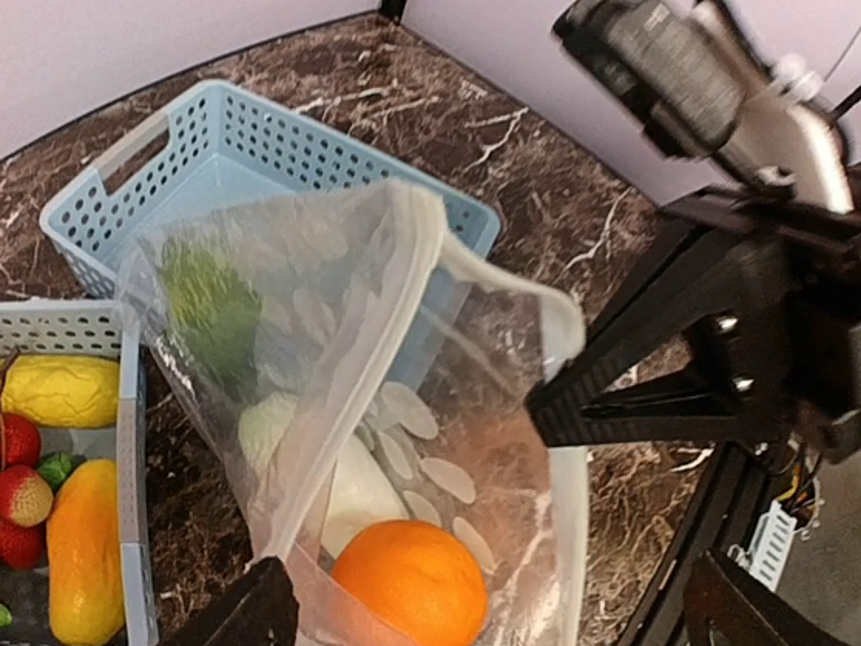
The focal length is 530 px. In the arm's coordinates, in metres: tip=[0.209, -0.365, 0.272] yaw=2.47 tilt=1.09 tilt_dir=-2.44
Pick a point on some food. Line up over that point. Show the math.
Food: at (409, 571)
Spot straight below the gripper: (385, 617)
Offset right in the image ≈ 0.009 m
Offset up in the image ≈ 0.020 m
Image right, in the arm's axes = (cos(yaw), sin(yaw)) = (cos(2.47), sin(2.47)) = (-0.783, 0.622)
Image up, in the arm's axes = (-sin(yaw), cos(yaw)) = (-0.622, -0.783)
Move = offset right * image right + offset up * image up = 0.009 * (-0.783, 0.622) + 0.020 * (-0.622, -0.783) = (-0.019, -0.010) m
Goal = tip + move = (0.209, -0.365) + (-0.019, -0.010) = (0.190, -0.375) m
Length of the move = sqrt((-0.019)^2 + (-0.010)^2) = 0.021 m
Lined up before moving (within 0.02 m)? 0.021 >= 0.02, so no
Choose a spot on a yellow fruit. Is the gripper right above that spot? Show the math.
Yellow fruit: at (56, 390)
Spot straight below the gripper: (385, 617)
Offset right in the image ≈ -0.211 m
Offset up in the image ≈ 0.101 m
Image right, in the arm's axes = (cos(yaw), sin(yaw)) = (cos(2.47), sin(2.47)) = (-0.783, 0.622)
Image up, in the arm's axes = (-sin(yaw), cos(yaw)) = (-0.622, -0.783)
Move = offset right * image right + offset up * image up = -0.211 * (-0.783, 0.622) + 0.101 * (-0.622, -0.783) = (0.102, -0.210) m
Goal = tip + move = (0.209, -0.365) + (0.102, -0.210) = (0.311, -0.575) m
Length of the move = sqrt(0.102^2 + (-0.210)^2) = 0.233 m
Lined up (within 0.02 m)? 0.233 >= 0.02, so no
